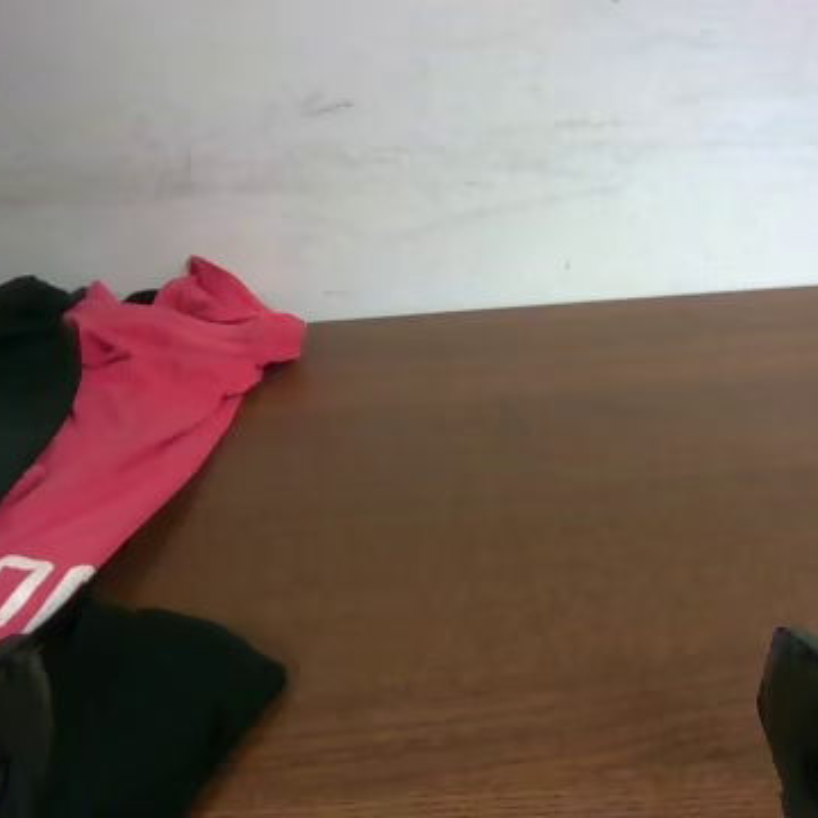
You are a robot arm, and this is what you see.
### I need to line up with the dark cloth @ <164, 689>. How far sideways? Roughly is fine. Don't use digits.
Left by nine centimetres.

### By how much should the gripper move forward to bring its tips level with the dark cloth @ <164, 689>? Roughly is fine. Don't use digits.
Fourteen centimetres.

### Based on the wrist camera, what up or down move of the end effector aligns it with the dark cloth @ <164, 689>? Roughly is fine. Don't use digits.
Down by fifteen centimetres.

